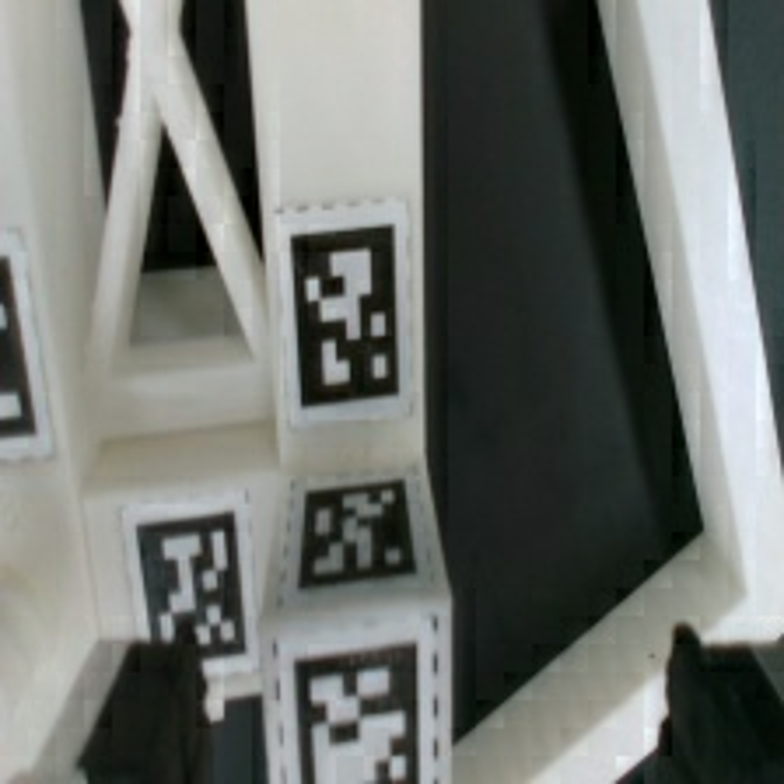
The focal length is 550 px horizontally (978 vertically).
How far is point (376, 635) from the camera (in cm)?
8.9
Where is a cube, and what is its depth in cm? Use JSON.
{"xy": [358, 603], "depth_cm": 9.0}
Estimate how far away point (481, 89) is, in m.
0.200
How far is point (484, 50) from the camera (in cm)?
19.8
